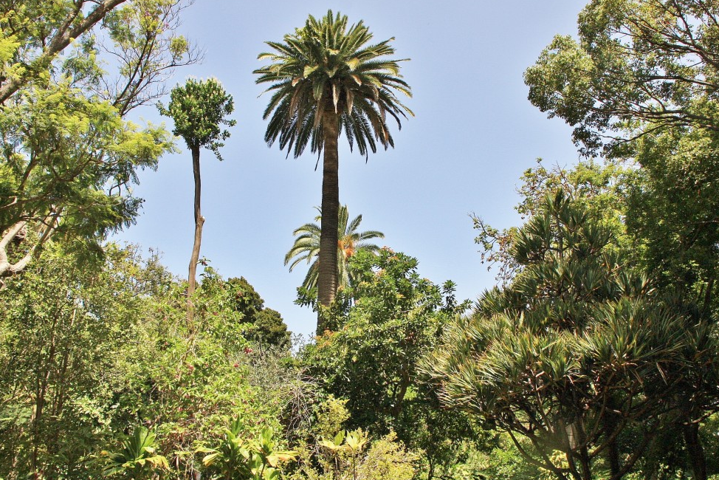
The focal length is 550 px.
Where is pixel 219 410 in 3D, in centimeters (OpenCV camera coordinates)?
(-234, 286, 912)

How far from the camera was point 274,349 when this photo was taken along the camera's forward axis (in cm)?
1361

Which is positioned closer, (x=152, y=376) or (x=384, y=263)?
(x=152, y=376)

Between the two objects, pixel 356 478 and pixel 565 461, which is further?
pixel 565 461

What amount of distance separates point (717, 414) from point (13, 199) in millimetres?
16051

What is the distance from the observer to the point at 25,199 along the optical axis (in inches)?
367

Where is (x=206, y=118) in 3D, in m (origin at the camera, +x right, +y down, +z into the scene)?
(-4.75, -3.77, 16.96)

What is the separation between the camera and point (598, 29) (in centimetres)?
1193

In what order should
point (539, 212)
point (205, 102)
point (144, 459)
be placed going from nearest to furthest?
point (144, 459) < point (539, 212) < point (205, 102)

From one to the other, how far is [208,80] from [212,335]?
10187 millimetres

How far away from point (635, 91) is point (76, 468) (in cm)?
1295

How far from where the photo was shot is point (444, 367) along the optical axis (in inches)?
410

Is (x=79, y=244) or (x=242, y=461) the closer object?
(x=242, y=461)

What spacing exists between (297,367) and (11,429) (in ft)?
19.7

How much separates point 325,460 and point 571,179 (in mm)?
13991

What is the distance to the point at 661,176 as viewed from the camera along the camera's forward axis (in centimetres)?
1143

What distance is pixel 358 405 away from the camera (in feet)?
42.9

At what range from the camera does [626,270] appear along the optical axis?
10.9 m

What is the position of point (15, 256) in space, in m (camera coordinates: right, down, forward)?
(-7.74, 0.37, 12.30)

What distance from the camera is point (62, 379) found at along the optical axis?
9.53 meters

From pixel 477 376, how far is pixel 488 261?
32.6ft

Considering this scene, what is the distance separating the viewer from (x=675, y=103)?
1192 cm

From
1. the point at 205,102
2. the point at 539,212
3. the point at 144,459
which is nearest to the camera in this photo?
the point at 144,459
